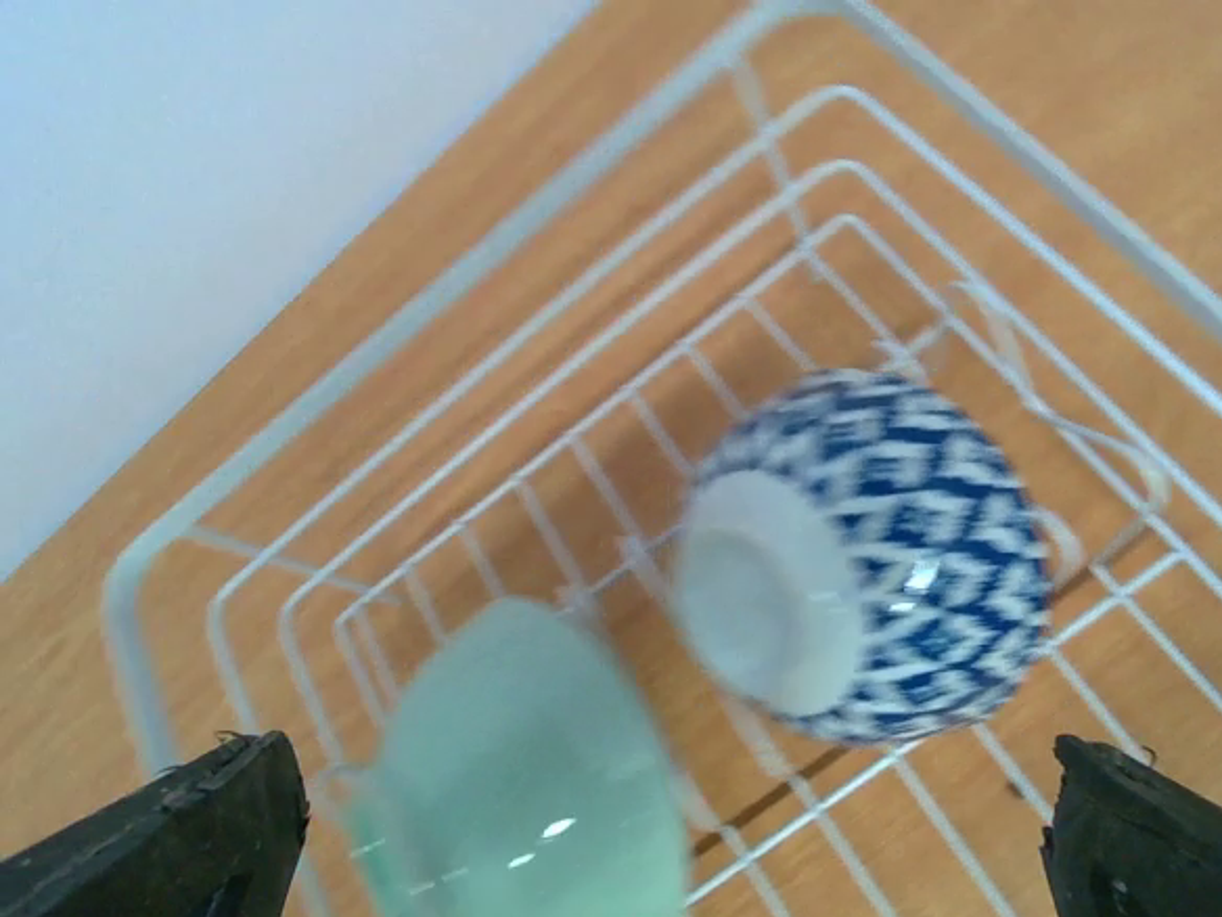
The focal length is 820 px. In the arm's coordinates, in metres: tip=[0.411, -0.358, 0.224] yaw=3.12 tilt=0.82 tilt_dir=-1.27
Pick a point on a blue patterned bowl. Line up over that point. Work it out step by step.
Blue patterned bowl: pixel (863, 587)
Going straight down, the gripper lands at: (861, 773)
Error right in the picture ~ 0.013 m
Error up in the picture ~ 0.044 m
Picture right, in the arm's axes = (cos(yaw), sin(yaw)) = (cos(3.12), sin(3.12)) = (-1.000, 0.022)
Picture up, in the arm's axes = (-sin(yaw), cos(yaw)) = (-0.022, -1.000)
Move = error right * picture right + error up * picture up = 0.013 * (-1.000, 0.022) + 0.044 * (-0.022, -1.000) = (-0.014, -0.044) m
Target = tip + move = (0.411, -0.358) + (-0.014, -0.044) = (0.397, -0.402) m
Distance to move = sqrt((-0.014)**2 + (-0.044)**2) = 0.046 m
Lined up before moving (within 0.02 m)? 0.046 >= 0.02, so no
